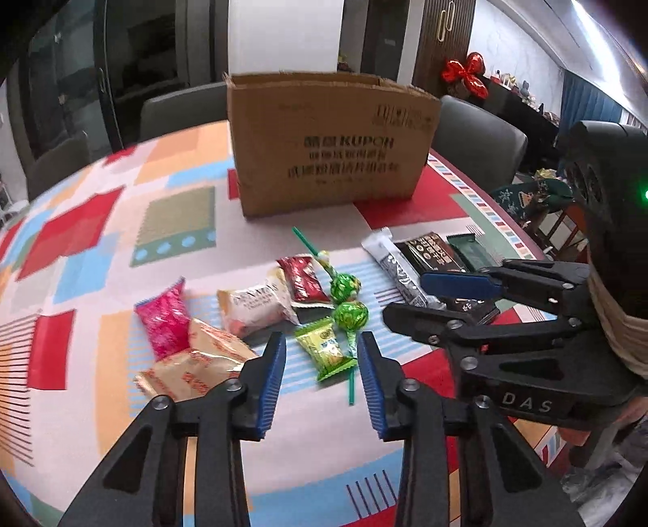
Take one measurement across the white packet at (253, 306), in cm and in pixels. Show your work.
Physical size ≈ 5.6 cm
Endpoints: (222, 316), (290, 295)
Size in pixels = sqrt((290 - 222)^2 + (316 - 295)^2) = 71 px
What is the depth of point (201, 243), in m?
0.244
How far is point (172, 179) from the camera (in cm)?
33.2
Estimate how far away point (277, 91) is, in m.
0.166
